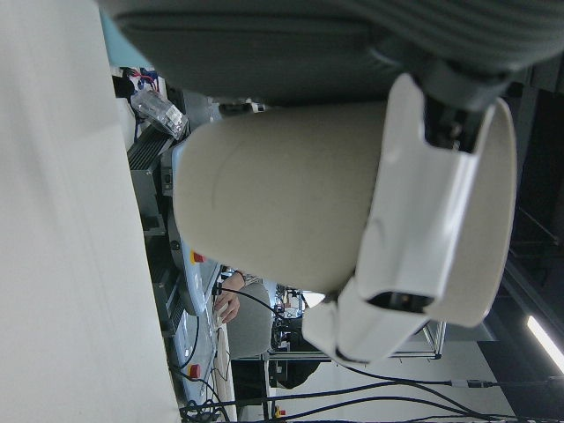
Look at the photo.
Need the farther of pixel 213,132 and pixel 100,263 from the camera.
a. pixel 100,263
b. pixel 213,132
a
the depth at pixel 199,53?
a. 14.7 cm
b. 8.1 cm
b
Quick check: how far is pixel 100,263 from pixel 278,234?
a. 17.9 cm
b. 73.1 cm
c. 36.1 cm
c
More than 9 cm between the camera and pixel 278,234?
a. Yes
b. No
a
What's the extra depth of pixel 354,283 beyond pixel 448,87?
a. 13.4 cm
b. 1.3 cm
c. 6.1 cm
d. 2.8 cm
d
